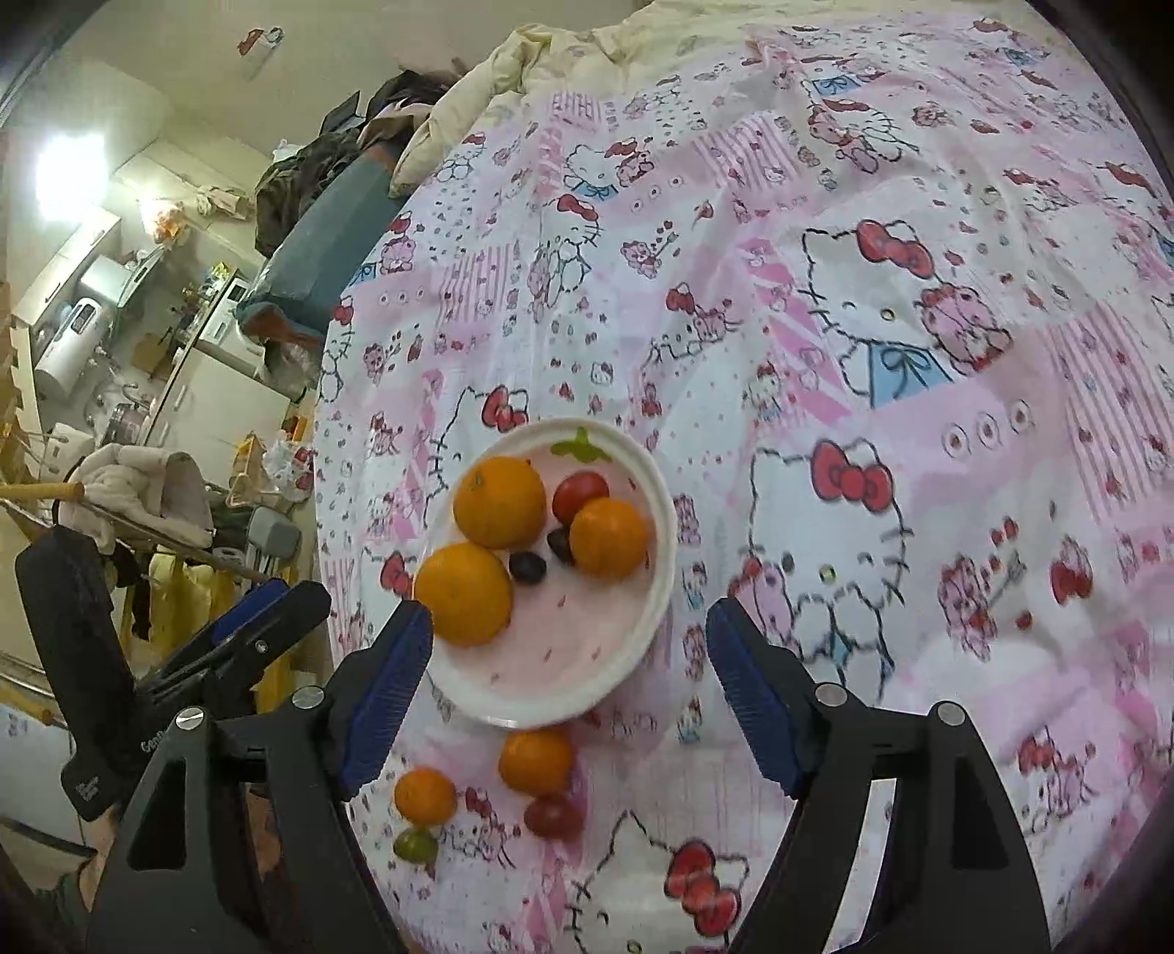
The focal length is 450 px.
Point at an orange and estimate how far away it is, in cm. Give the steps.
Position in the image: (462, 584)
Opposite edges: (439, 550), (492, 638)
Apparent size = √((492 - 439)² + (638 - 550)²) = 103 px
Physical size ≈ 6.4 cm
Distance from the camera = focal length × physical size / apparent size = 450 × 6.4 / 103 = 28.0 cm
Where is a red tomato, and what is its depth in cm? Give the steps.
Position in the image: (585, 485)
Opposite edges: (553, 512), (601, 476)
Apparent size = √((601 - 553)² + (512 - 476)²) = 60 px
Physical size ≈ 3.7 cm
Distance from the camera = focal length × physical size / apparent size = 450 × 3.7 / 60 = 27.8 cm
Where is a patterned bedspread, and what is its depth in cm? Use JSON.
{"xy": [862, 273], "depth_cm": 21.0}
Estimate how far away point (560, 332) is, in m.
0.335
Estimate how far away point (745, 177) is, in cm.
28.2
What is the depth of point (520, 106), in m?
0.549
